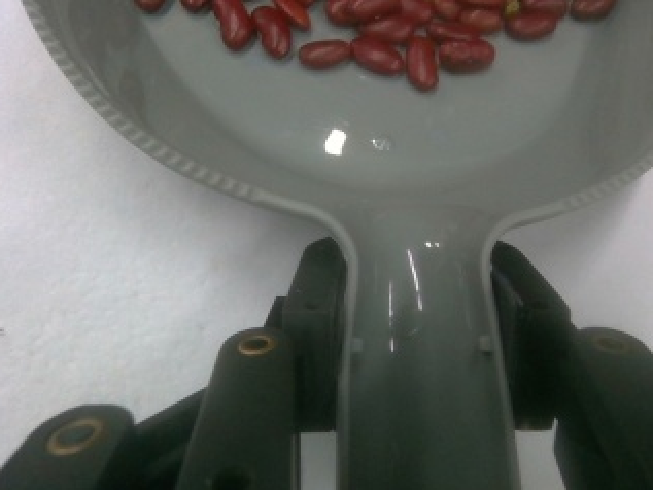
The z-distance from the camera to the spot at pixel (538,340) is 7 cm.
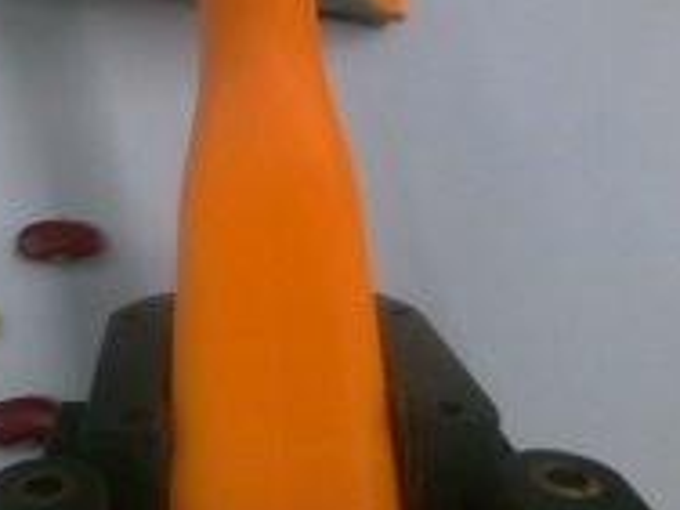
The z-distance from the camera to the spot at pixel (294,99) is 10 cm.
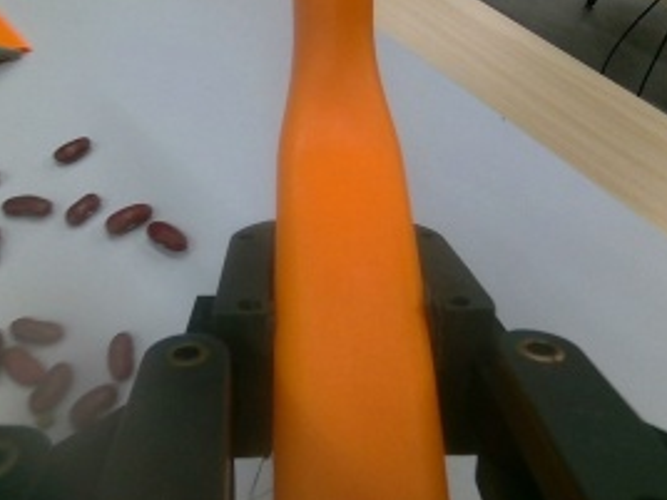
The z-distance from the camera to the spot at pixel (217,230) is 19 cm.
